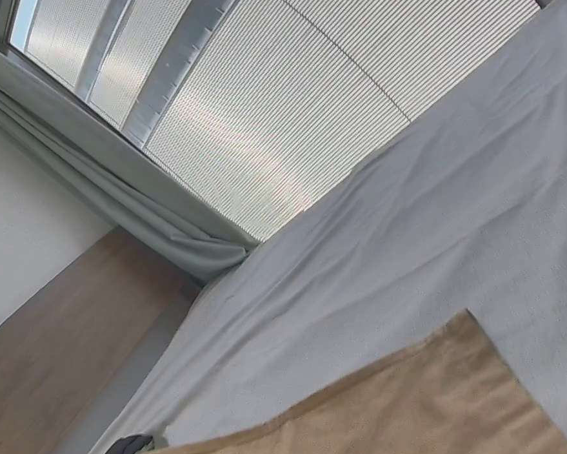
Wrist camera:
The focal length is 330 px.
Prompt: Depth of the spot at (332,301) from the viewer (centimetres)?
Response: I'd estimate 47.0 centimetres.

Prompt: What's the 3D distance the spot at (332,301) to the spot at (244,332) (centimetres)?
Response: Around 22.4 centimetres.

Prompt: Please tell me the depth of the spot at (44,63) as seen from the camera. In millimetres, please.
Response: 1232 millimetres from the camera.

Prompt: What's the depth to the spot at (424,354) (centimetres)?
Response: Approximately 25.9 centimetres.

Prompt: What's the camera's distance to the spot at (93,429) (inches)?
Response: That's 30.4 inches.

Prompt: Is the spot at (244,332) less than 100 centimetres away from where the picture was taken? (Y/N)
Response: Y

